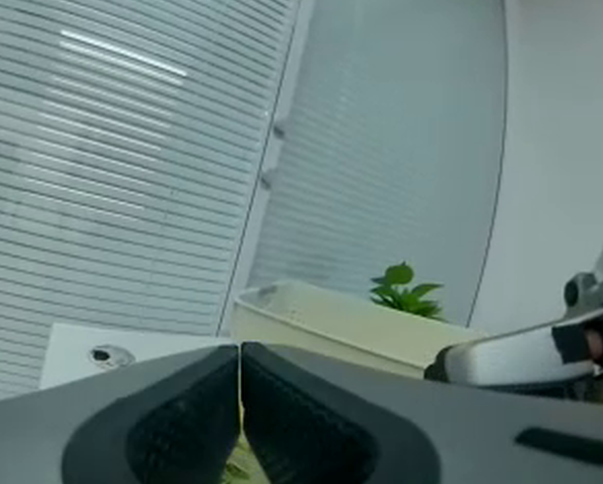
i need the depth for point (186, 17)
(A) 0.210 m
(B) 0.453 m

B

i need the depth for point (441, 31)
(A) 0.896 m
(B) 0.491 m

A

i need the depth for point (126, 64)
(A) 0.415 m
(B) 0.626 m

A

i need the depth for point (367, 221)
(A) 0.446 m
(B) 0.800 m

B

i need the depth for point (525, 256)
(A) 0.812 m
(B) 1.719 m
(C) 0.558 m
(D) 1.181 m

D

i need the depth for point (501, 320)
(A) 1.211 m
(B) 0.578 m

A

I'd like the distance from the camera to point (338, 242).
(A) 0.443 m
(B) 0.756 m

B

Work out how far point (186, 17) is from point (338, 242).
(A) 1.110 m
(B) 0.588 m

B

